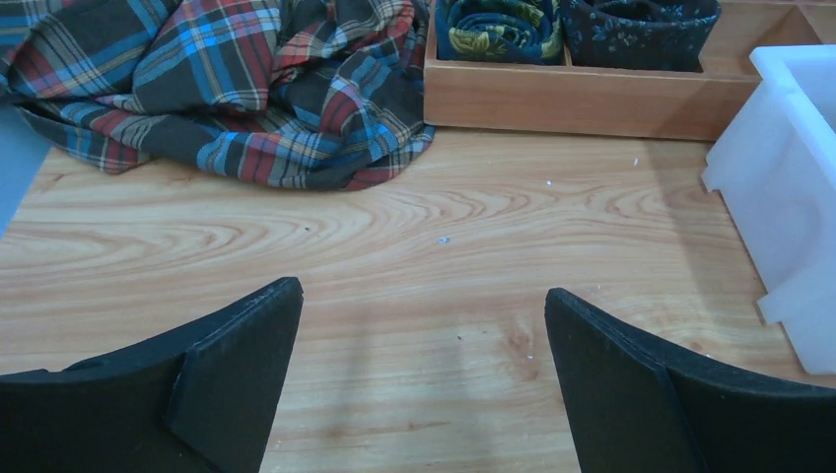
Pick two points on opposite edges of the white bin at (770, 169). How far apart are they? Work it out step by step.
True size ≈ 14.7 cm
Opposite edges: (769, 47), (769, 322)
Apparent size = 322 − 47 = 275 px
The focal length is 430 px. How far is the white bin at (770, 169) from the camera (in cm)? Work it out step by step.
Depth = focal length × true size / apparent size = 430 × 14.7 / 275 = 23.0 cm
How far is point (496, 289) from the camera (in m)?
0.24
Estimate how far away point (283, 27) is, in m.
0.31
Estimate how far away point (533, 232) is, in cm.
26.3
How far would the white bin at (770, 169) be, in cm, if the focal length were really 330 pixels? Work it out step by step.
Depth = focal length × true size / apparent size = 330 × 14.7 / 275 = 17.6 cm
